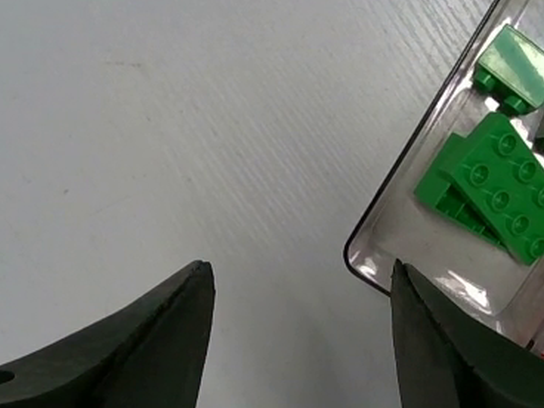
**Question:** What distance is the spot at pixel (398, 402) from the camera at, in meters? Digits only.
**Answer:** 0.278

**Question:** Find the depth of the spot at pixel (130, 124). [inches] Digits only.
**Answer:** 12.1

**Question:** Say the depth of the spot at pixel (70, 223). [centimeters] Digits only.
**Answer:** 32.3

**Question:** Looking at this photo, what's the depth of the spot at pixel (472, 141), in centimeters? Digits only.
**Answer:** 22.2

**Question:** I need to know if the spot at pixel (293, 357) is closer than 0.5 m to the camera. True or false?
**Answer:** True

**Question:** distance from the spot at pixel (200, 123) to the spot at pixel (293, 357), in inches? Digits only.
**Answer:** 5.0

